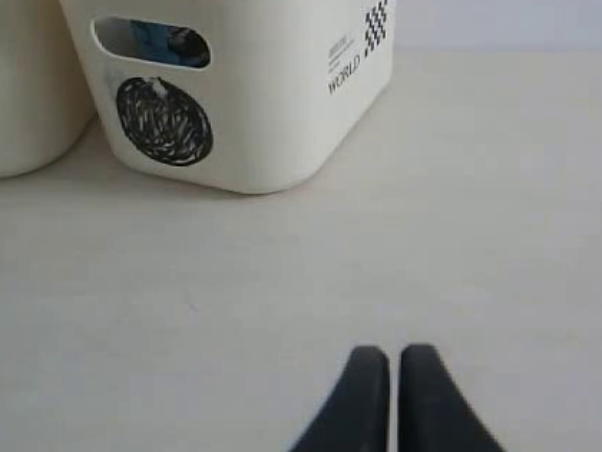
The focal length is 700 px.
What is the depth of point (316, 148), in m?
0.47
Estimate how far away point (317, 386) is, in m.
0.34
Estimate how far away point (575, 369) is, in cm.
34.9
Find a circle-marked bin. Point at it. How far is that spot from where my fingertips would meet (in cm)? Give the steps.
Where the fingertips would meet: at (400, 393), depth ≈ 12.0 cm
Circle-marked bin: at (251, 124), depth ≈ 42.9 cm
Forward = object depth - fingertip depth = 42.9 - 12.0 = 30.9 cm
Right of the fingertips ≈ -9.2 cm
Down from the fingertips ≈ -8.1 cm
Straight-line distance = √(forward² + right² + down²) = √(30.9² + (-9.2)² + (-8.1)²) = 33.2 cm
